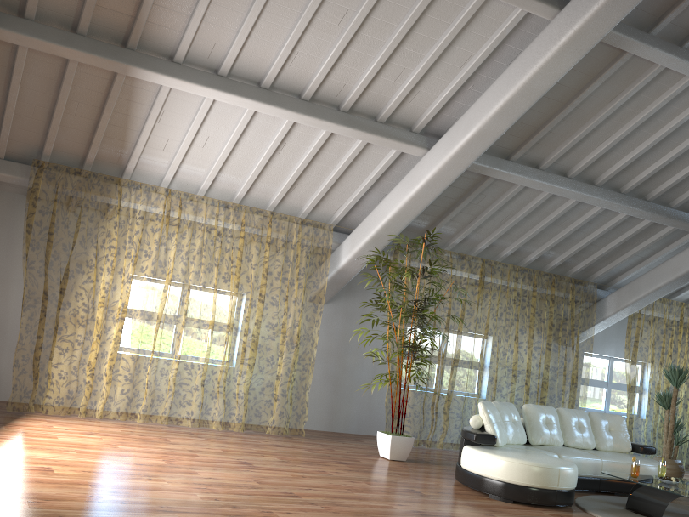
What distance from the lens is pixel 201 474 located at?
566 centimetres

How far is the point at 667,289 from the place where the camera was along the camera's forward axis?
10.4 meters

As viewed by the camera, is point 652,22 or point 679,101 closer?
point 652,22

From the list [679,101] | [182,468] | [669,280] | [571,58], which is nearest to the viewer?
[182,468]

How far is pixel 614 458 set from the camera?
789 cm

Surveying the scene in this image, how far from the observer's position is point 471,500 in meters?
6.28

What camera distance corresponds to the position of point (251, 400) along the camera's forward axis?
45.1 ft

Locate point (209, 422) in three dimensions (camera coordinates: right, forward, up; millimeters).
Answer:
(-2468, 13664, -2988)

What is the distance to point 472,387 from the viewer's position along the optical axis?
47.3ft

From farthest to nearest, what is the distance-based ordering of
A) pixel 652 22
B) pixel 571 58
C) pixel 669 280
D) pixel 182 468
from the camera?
pixel 669 280
pixel 652 22
pixel 571 58
pixel 182 468

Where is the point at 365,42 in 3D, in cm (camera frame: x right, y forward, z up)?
(19, 687, 196)

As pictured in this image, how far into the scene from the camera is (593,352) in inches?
479

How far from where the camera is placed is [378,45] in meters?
6.91

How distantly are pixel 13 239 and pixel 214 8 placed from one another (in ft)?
12.3

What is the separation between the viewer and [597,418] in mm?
8522

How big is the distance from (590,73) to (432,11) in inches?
73.8

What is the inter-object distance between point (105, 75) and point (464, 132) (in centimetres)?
342

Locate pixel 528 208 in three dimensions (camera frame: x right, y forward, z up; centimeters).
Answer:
(226, 936, 61)

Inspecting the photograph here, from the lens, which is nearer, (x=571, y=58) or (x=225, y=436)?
(x=571, y=58)

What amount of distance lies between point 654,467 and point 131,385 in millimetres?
9465

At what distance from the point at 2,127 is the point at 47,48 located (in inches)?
56.9

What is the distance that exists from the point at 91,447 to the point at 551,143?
5.66m

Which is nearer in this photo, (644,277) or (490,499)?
(490,499)
